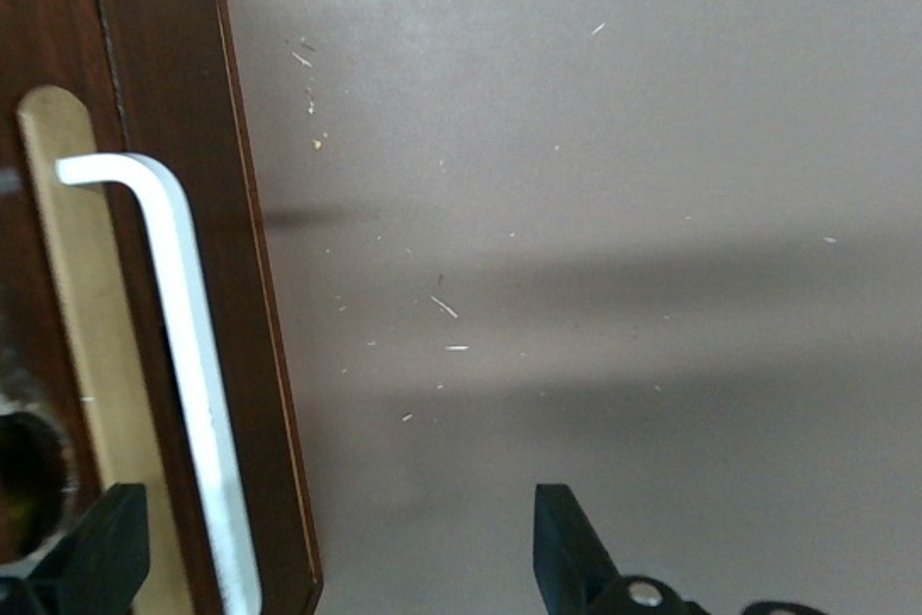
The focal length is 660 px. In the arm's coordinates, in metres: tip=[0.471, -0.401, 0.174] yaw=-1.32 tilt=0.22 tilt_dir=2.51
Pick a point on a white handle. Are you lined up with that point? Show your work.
White handle: pixel (168, 226)
Where the gripper would land: (423, 303)
Gap right in the image: about -0.052 m
Gap up in the image: about 0.067 m
Image right, in the arm's axes = (cos(yaw), sin(yaw)) = (cos(-1.32), sin(-1.32)) = (0.248, -0.969)
Image up, in the arm's axes = (-sin(yaw), cos(yaw)) = (0.969, 0.248)
Move = gap right * image right + gap up * image up = -0.052 * (0.248, -0.969) + 0.067 * (0.969, 0.248) = (0.052, 0.067) m
Goal = tip + move = (0.471, -0.401) + (0.052, 0.067) = (0.523, -0.334) m
Length of the move = sqrt(0.052^2 + 0.067^2) = 0.085 m
Lined up (within 0.02 m)? 0.085 >= 0.02, so no
